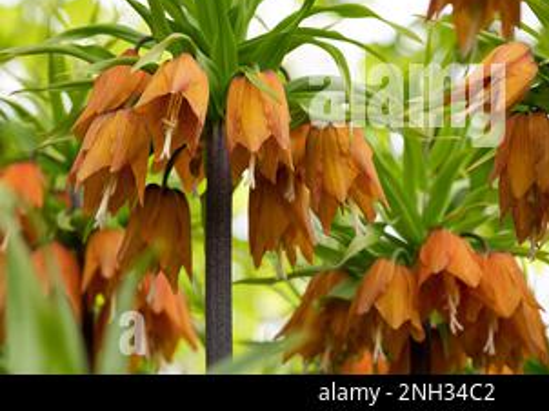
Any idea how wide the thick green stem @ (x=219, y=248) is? 1.3 cm.
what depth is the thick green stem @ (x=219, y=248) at 109.6 cm.
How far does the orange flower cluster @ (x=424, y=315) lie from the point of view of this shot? 120.6 cm.
